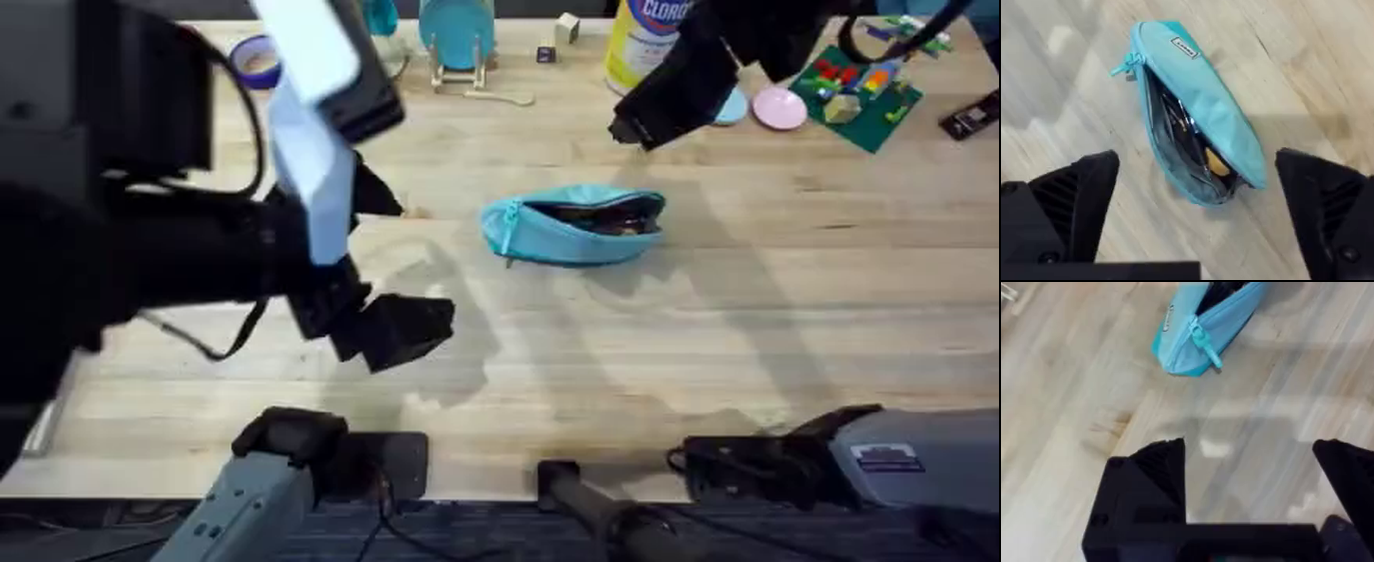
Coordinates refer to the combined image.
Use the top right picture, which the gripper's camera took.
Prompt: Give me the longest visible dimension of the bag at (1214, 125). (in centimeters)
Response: ~23.0 cm

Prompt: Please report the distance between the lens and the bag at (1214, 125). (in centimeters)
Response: ~36.8 cm

